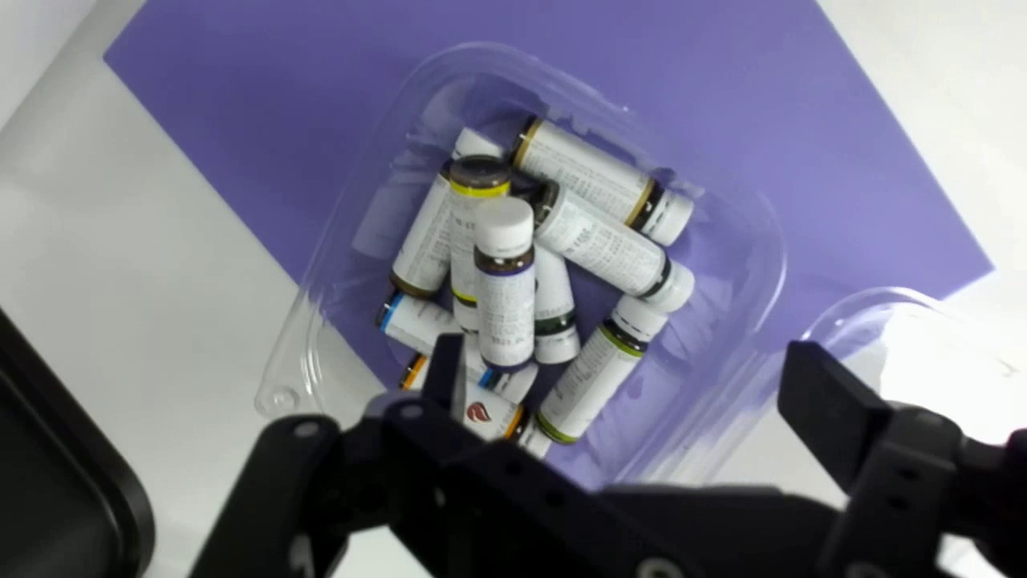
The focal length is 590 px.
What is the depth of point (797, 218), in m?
0.26
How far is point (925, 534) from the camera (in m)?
0.08
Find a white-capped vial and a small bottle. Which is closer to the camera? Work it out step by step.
White-capped vial: at (419, 271), depth ≈ 26.6 cm
Small bottle: at (504, 217), depth ≈ 21.7 cm
Comparison: 21.7 < 26.6
Closer to the camera: small bottle
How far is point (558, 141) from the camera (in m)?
0.24
